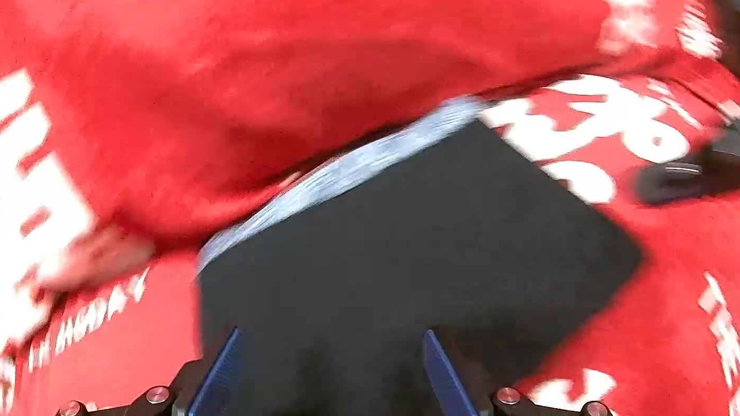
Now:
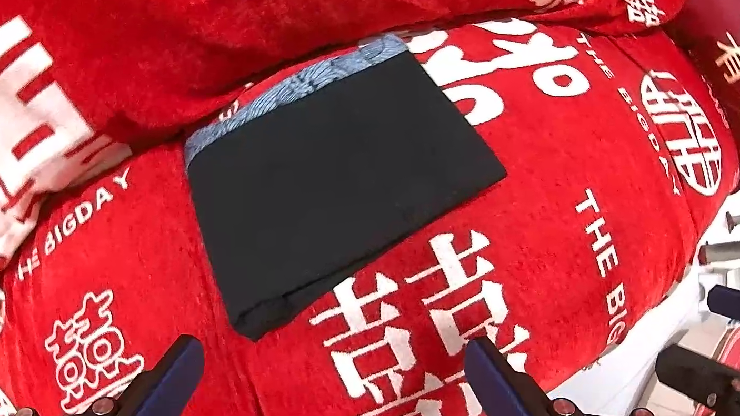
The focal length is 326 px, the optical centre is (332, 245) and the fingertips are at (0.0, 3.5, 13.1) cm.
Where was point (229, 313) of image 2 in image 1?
out of view
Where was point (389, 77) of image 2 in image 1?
[461, 151]
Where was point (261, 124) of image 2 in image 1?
[298, 221]
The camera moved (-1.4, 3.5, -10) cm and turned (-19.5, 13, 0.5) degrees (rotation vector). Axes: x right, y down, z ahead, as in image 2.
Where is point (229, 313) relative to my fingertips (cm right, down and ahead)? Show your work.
In image 1: out of view, so can't triangulate
Estimated depth ~ 26.6 cm
Right of the camera ~ -8.9 cm
Down from the camera ~ 5.8 cm
From the fingertips = (right, down, depth) - fingertips = (-8.9, 5.8, 26.6) - (0.0, 3.5, 13.1) = (-8.9, 2.3, 13.5) cm
Is that point where the fingertips would close? no
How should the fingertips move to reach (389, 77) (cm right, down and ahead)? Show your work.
In image 1: (461, 151)
Lens distortion: too large to triangulate
Estimated depth ~ 29.4 cm
Right of the camera ~ 5.7 cm
Down from the camera ~ -17.0 cm
From the fingertips = (right, down, depth) - fingertips = (5.7, -17.0, 29.4) - (0.0, 3.5, 13.1) = (5.7, -20.5, 16.3) cm
Is that point where the fingertips would close? no
